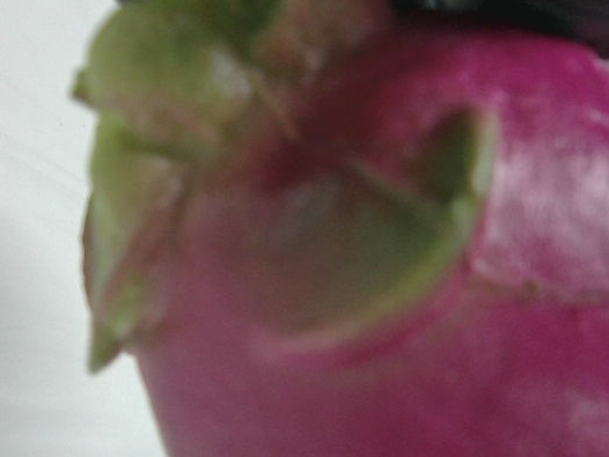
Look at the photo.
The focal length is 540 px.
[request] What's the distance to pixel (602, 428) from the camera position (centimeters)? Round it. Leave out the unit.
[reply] 7
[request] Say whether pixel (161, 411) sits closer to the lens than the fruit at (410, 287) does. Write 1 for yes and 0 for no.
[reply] 0
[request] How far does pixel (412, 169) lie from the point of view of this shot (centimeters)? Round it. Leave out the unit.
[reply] 7
